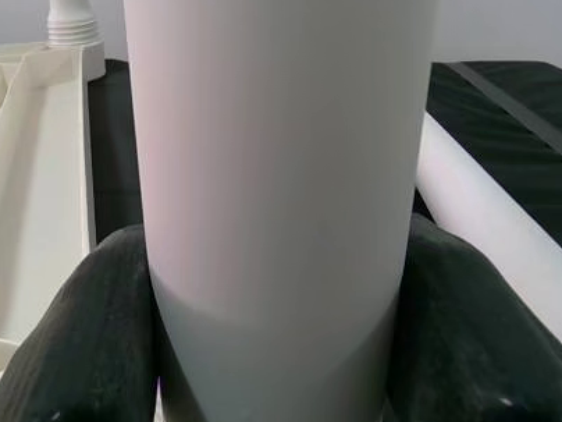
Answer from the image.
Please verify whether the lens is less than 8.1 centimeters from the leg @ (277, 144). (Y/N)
Y.

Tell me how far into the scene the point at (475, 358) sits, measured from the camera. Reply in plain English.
Looks like 6.2 centimeters.

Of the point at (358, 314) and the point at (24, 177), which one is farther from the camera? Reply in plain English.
The point at (24, 177) is more distant.

